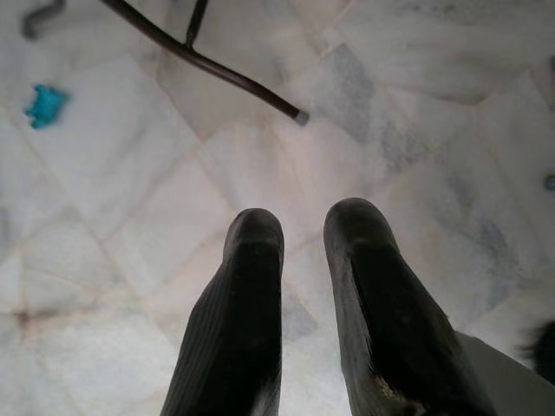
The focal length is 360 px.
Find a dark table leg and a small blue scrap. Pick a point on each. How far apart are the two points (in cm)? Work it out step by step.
Dark table leg: pixel (209, 62), depth ≈ 55.6 cm
Small blue scrap: pixel (42, 105), depth ≈ 80.1 cm
Offset across the image ≈ 43.1 cm
Depth offset = 80.1 − 55.6 = 24.5 cm
Distance = √(offset across the image² + depth offset²) = √(43.1² + 24.5²) = 49.6 cm
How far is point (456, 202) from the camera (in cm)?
64.2
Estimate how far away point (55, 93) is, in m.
0.802
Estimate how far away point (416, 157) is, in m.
0.657
